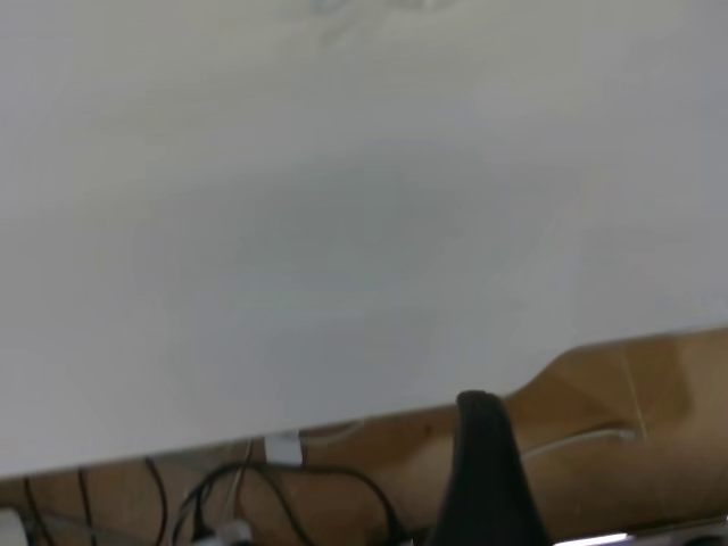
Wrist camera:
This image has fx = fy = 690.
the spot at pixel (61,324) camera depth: 0.477 meters.
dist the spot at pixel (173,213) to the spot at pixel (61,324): 0.106 meters.
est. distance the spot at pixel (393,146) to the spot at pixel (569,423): 0.858 meters.
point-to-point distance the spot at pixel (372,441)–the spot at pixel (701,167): 0.868 meters.
